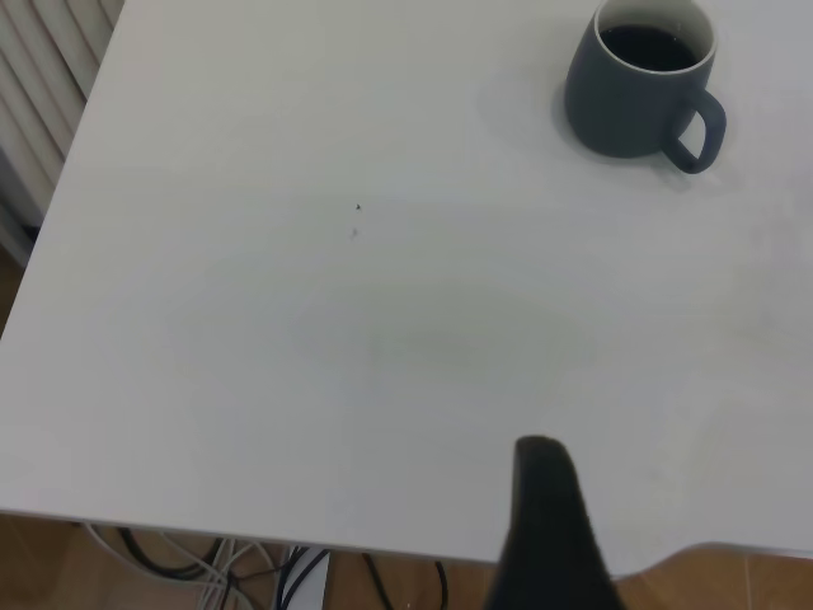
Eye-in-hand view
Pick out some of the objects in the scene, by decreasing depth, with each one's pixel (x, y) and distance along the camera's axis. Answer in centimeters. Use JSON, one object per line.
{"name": "black cable", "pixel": [191, 572], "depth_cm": 136.6}
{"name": "white radiator", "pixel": [52, 51], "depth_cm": 79.1}
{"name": "dark gray mug", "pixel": [618, 108], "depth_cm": 53.6}

